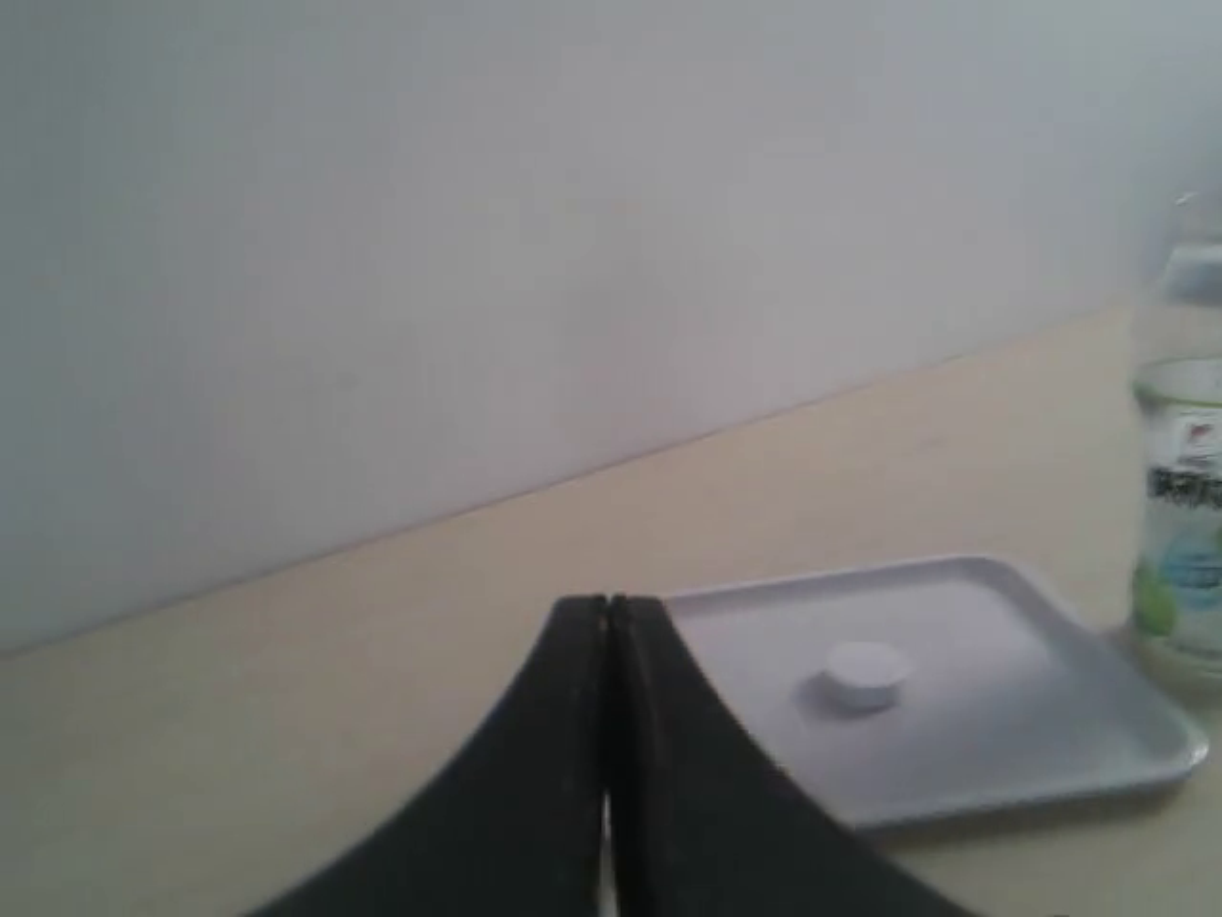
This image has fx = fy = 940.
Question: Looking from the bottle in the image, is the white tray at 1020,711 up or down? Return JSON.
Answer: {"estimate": "down"}

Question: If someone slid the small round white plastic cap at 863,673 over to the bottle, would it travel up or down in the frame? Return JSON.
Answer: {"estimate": "up"}

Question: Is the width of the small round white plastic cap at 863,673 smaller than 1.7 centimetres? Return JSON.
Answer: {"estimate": false}

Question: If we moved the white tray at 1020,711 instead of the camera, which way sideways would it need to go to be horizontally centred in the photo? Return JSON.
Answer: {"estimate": "left"}

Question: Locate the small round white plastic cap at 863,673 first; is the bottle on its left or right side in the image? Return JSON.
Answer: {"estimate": "right"}

